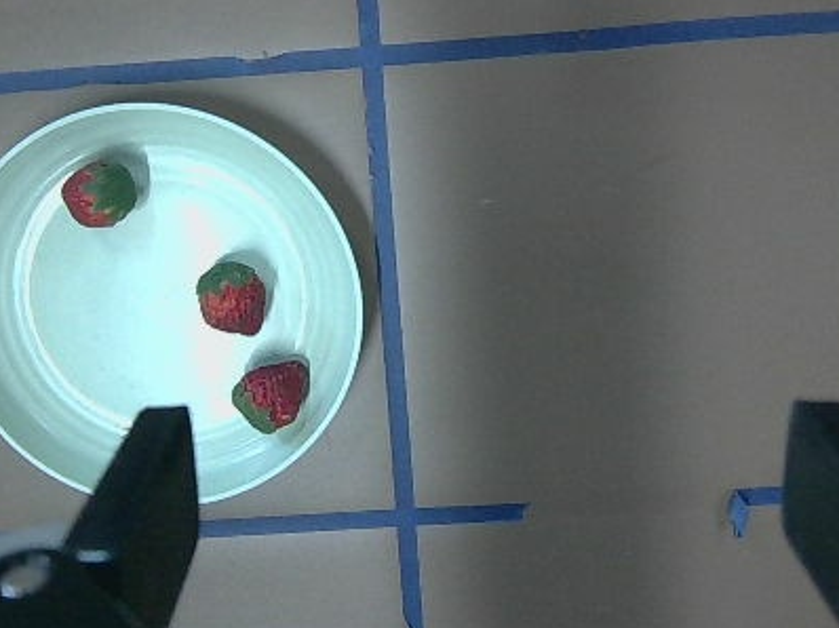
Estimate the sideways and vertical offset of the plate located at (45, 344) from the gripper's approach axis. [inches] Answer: 7.9 to the left, 4.0 down
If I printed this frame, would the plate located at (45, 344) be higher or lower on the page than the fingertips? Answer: Higher
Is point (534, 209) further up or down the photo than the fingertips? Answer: Up
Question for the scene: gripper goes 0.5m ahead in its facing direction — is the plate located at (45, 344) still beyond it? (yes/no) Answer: No
